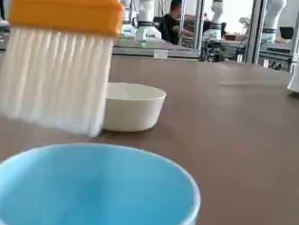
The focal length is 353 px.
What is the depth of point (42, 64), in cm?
15.5
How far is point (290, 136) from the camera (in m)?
0.482
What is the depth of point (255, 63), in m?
1.502
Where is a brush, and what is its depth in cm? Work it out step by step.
Location: (62, 34)
Opposite edges: (13, 0), (121, 22)
Size in pixels = √((121 − 13)² + (22 − 0)²) = 110 px
Actual size ≈ 5.0 cm
Depth = focal length × actual size ÷ size in pixels = 353 × 5.0 ÷ 110 = 16.0 cm
